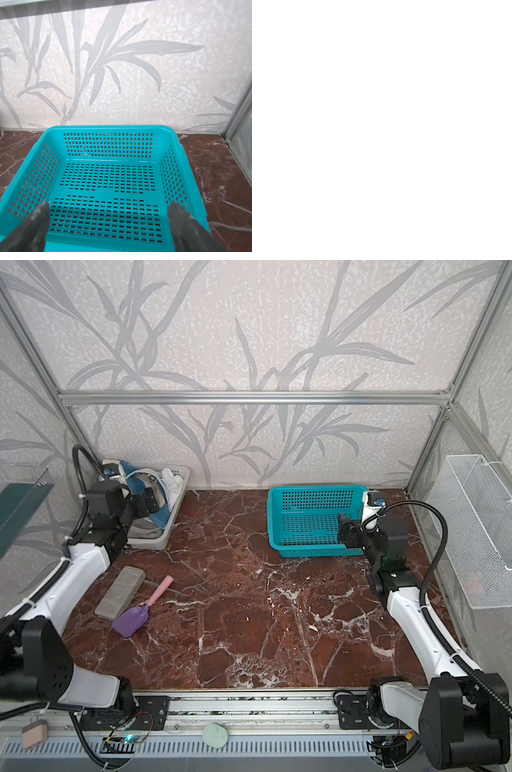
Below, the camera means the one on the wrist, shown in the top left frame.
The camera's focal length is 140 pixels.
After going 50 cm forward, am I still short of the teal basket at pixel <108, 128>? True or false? False
